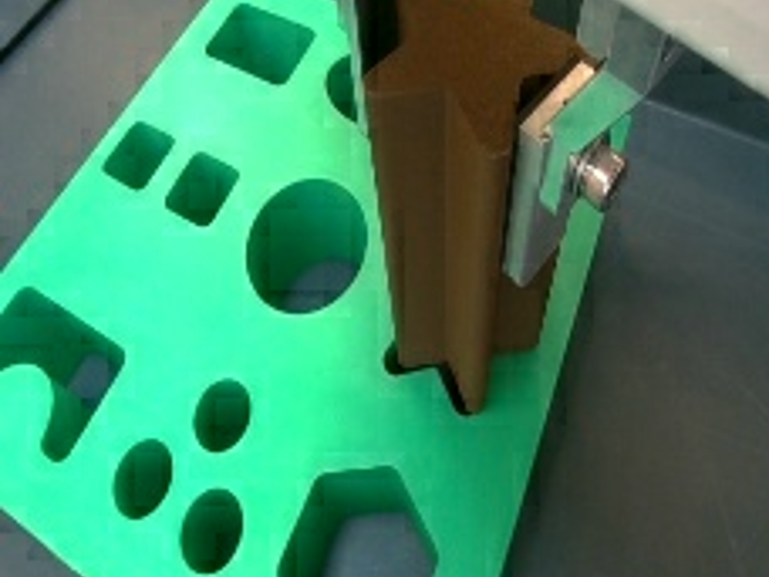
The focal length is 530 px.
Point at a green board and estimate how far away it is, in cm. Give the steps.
Position in the image: (244, 413)
Edge pixels: (69, 187), (511, 531)
Size in pixels = √((511 - 69)² + (531 - 187)²) = 560 px
True size ≈ 22.7 cm
Depth = focal length · true size / size in pixels = 530 · 22.7 / 560 = 21.5 cm
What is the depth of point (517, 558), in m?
0.220
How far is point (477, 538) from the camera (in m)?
0.177
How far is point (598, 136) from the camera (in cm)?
10.1
